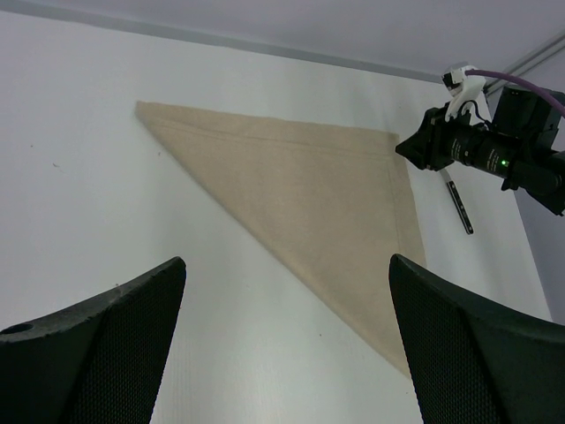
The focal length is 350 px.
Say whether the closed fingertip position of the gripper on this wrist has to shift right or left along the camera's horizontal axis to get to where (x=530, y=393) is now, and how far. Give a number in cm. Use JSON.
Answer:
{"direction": "right", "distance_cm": 4.5}

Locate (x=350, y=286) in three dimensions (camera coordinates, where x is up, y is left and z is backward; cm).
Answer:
(-11.8, -10.2, -56.6)

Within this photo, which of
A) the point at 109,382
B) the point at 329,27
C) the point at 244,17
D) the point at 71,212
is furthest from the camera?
the point at 329,27

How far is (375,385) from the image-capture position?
1.762 ft

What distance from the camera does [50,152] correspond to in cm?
44.7

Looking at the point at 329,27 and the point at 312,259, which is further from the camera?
the point at 329,27

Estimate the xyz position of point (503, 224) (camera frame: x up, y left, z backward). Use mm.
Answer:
(-23, -479, -760)

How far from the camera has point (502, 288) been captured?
0.706 meters

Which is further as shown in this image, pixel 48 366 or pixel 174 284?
pixel 174 284

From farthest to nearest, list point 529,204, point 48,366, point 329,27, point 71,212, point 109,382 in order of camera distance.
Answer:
point 529,204 → point 329,27 → point 71,212 → point 109,382 → point 48,366

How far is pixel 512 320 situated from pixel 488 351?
1.1cm

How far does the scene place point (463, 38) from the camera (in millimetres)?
710

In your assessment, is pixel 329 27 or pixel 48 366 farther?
pixel 329 27

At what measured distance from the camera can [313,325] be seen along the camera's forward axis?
1.720 feet

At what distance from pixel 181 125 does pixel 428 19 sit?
0.500 m

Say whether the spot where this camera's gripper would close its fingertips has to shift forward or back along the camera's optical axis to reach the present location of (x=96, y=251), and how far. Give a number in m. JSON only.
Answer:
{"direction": "forward", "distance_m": 0.288}

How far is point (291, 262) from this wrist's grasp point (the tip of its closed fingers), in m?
0.392

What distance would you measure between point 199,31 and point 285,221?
1.165 feet

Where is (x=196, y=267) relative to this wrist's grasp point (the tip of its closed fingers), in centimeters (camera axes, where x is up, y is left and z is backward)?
(-5.5, 12.5, -33.1)

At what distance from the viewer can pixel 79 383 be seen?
0.074 m

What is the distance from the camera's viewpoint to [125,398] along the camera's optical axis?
95 millimetres

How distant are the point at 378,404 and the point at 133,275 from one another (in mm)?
411

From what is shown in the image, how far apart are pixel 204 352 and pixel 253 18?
52.8 cm

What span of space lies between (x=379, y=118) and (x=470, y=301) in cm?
65.5

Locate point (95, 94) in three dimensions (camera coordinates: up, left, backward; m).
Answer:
(0.171, 0.274, -0.489)

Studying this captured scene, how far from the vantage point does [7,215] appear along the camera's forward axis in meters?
0.410

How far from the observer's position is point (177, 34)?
1.861ft
